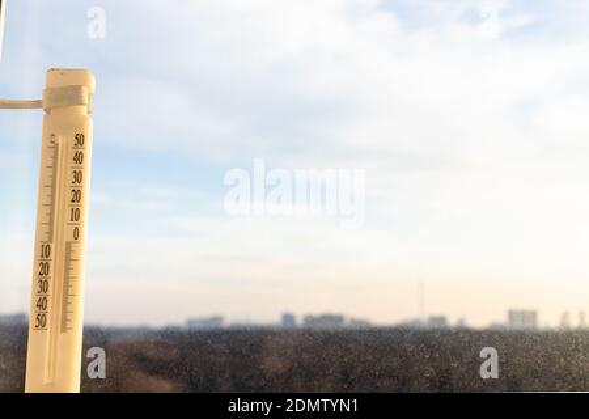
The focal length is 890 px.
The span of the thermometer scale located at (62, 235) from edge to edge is 24 mm.
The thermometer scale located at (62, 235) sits 489 mm from the camera.
